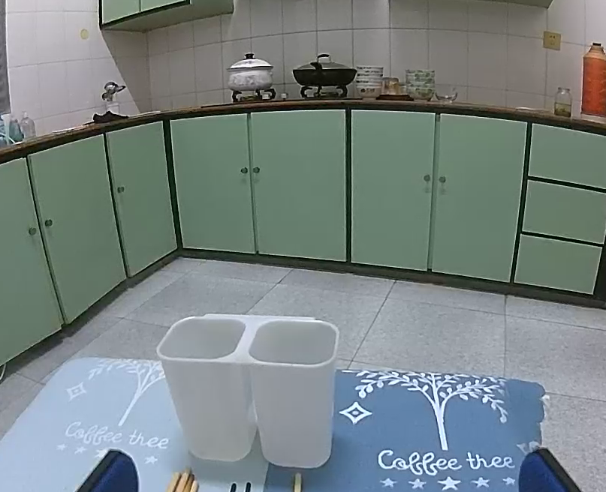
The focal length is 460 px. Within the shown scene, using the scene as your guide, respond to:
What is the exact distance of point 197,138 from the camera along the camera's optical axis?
218.8 cm

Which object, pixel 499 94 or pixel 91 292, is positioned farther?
pixel 499 94

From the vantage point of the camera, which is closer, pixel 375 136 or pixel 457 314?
pixel 457 314

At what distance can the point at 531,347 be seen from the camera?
57.17 inches

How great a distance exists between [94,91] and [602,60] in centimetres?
254.7

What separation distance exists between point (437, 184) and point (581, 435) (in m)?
1.130

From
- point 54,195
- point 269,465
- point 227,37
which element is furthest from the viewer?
point 227,37

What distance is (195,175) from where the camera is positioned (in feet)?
7.435

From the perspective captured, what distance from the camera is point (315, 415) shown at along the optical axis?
0.367m

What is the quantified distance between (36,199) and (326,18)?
66.74 inches

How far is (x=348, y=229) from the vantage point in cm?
204.9

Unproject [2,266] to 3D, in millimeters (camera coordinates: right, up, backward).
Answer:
(-1069, -25, -1390)

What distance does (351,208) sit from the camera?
2.010 m

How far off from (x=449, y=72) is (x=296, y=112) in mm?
833

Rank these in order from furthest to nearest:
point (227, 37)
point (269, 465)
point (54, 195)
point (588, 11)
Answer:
point (227, 37)
point (588, 11)
point (54, 195)
point (269, 465)

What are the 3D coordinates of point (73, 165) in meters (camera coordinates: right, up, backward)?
(-0.919, 0.356, -1.679)

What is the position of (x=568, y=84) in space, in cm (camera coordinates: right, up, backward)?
(127.7, 86.4, -191.9)

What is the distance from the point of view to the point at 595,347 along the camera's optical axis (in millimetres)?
1427

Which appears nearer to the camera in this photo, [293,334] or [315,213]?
[293,334]

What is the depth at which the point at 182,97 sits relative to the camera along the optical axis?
2755 millimetres

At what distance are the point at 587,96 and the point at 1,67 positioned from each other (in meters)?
2.619

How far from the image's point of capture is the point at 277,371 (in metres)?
0.347

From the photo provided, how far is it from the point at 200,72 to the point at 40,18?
1.062 m
